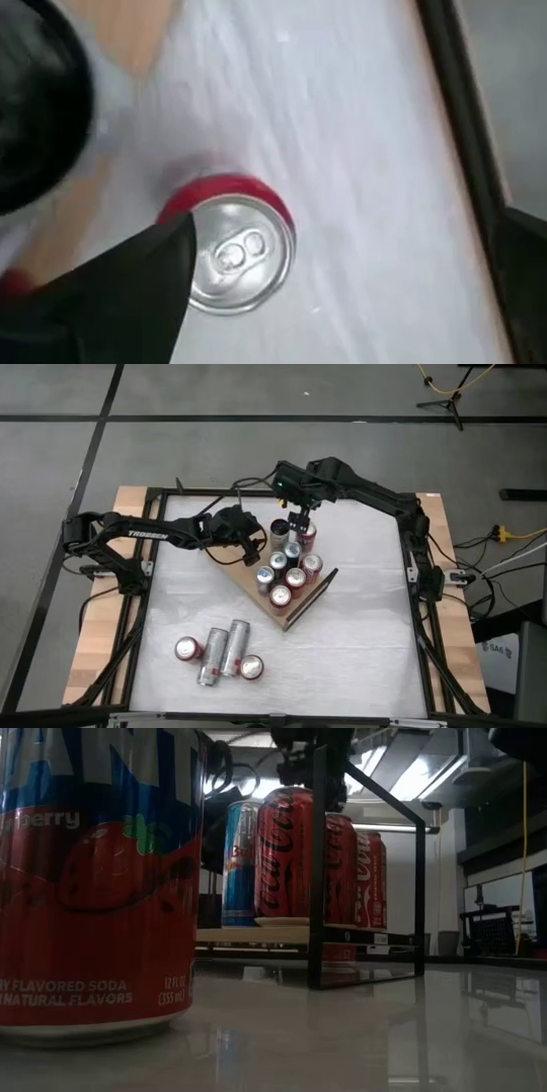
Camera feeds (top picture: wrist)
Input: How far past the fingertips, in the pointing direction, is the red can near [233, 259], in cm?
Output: 7.5 centimetres.
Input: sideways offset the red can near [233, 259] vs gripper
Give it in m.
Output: Left by 0.039 metres.
